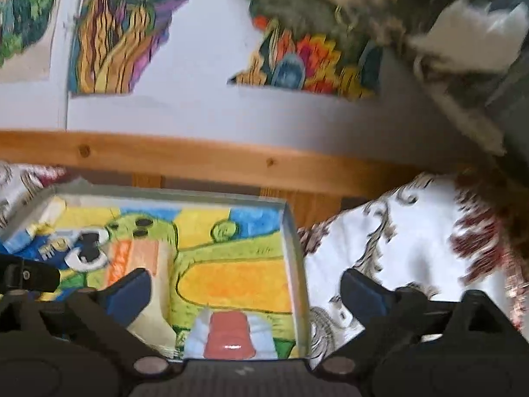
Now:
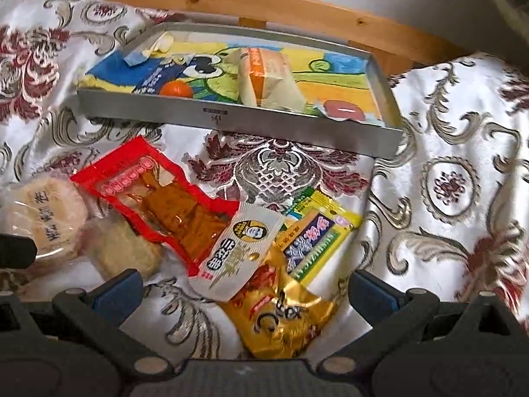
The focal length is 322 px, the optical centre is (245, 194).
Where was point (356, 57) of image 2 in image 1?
[269, 209]
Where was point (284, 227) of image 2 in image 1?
out of view
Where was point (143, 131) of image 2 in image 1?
hidden
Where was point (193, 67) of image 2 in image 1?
[76, 252]
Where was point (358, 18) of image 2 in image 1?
[269, 158]
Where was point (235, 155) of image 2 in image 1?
out of view
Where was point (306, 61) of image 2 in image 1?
[208, 227]
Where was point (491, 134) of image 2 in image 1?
hidden
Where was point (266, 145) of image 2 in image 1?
hidden
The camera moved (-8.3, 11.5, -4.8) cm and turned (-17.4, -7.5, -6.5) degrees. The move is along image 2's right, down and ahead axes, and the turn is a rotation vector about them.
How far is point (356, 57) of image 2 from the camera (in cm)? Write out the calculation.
In image 1: (269, 209)
Lens distortion: too large to triangulate
Depth ≈ 45.4 cm
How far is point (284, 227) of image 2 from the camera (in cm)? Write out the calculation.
In image 1: out of view, so can't triangulate
Depth ≈ 23.9 cm
